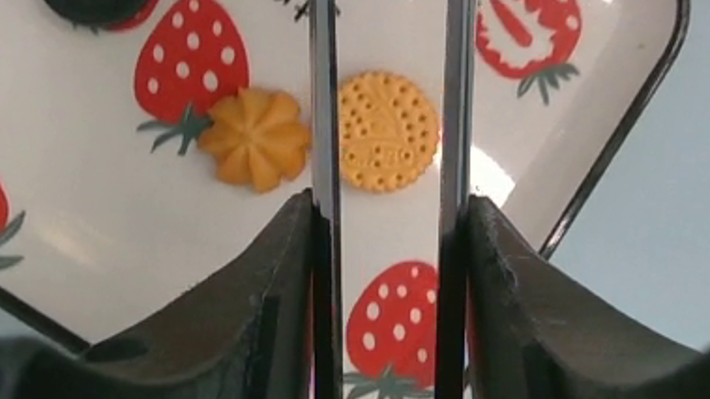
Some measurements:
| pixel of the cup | Not in this picture |
| pixel of the round orange cookie | (388, 130) |
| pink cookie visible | No |
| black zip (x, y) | Black zip not found |
